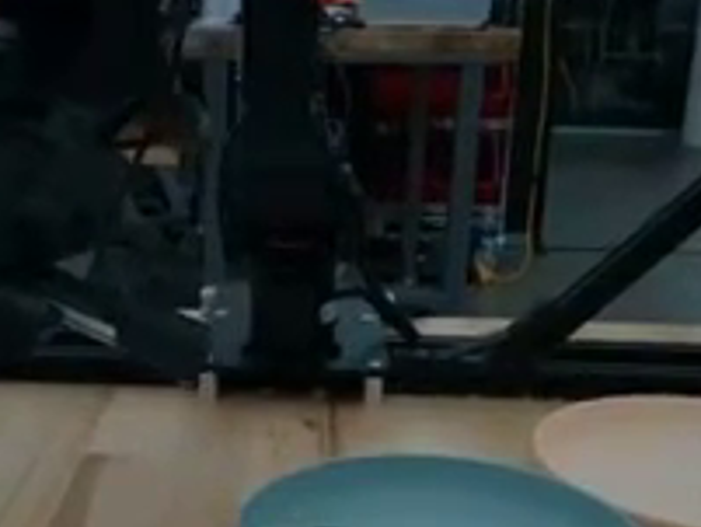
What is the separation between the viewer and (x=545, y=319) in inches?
30.64

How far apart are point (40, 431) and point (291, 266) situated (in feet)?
0.648

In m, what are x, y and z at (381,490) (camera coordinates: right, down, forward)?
(0.015, 0.118, 0.584)

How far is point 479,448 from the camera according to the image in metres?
0.670

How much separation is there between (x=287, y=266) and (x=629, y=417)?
0.769 ft

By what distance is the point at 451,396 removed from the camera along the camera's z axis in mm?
755

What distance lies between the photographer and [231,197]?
716 mm

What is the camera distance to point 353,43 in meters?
2.874

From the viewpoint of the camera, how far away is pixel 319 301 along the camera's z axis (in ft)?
2.472

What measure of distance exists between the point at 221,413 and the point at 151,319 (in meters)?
0.320

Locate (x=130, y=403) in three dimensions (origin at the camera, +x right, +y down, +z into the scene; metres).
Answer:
(-0.143, 0.090, 0.716)

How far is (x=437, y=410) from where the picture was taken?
2.400ft

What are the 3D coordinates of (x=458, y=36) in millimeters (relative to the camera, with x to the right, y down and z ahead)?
(256, -554, 2944)

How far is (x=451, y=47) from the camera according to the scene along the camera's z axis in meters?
2.925

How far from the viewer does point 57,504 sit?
0.565 meters

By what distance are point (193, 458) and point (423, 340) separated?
22.8 cm
